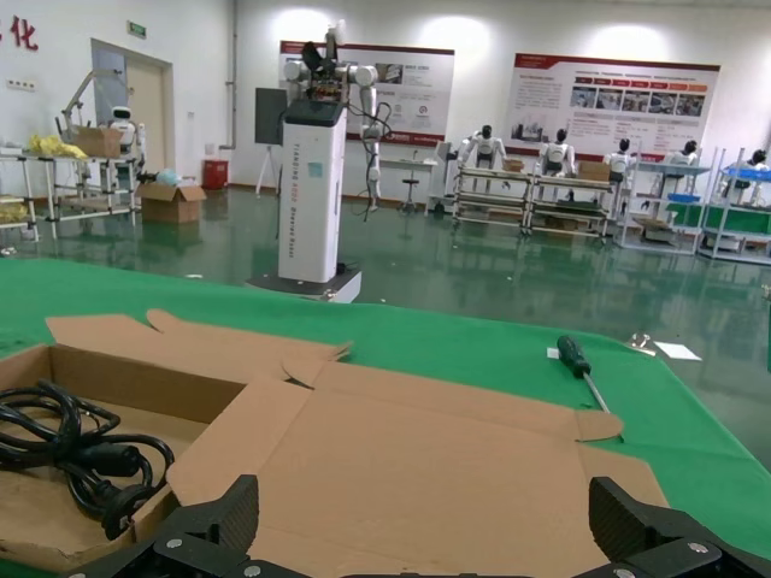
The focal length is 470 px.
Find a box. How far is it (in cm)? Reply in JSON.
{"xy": [166, 204], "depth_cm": 505.2}
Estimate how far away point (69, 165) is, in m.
4.673
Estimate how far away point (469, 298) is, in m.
3.527
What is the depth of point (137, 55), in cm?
559.6
